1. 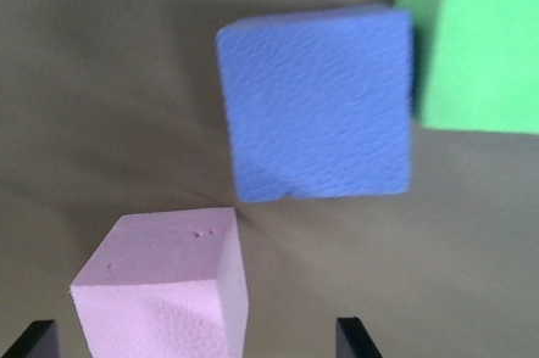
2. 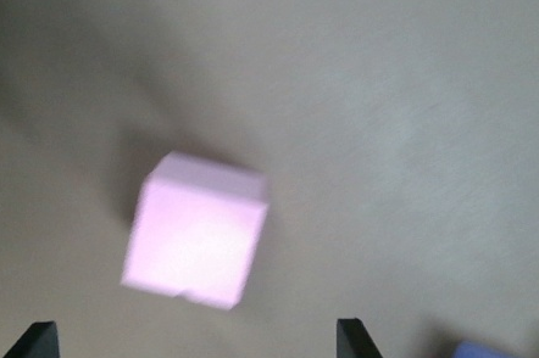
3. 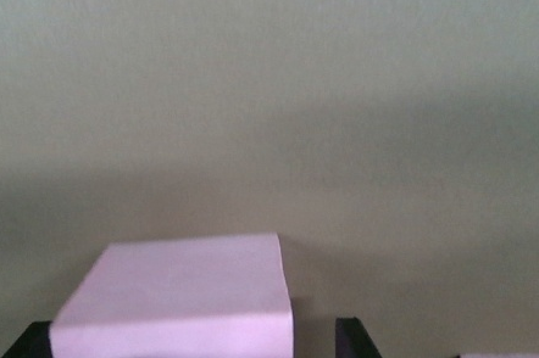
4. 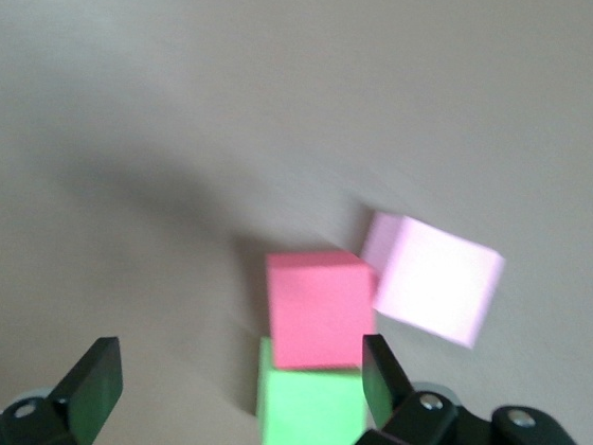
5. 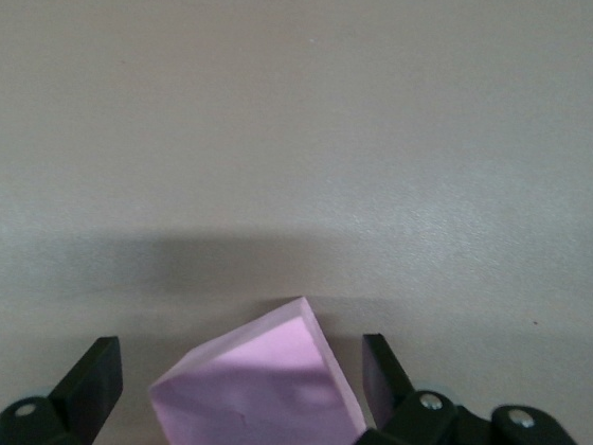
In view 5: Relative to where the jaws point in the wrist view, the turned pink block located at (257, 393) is 1.0 cm down.
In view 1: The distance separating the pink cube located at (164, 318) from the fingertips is 2.3 cm.
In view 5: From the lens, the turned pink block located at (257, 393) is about 14.5 cm away.
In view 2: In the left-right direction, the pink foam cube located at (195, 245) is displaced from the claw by 0.6 cm left.
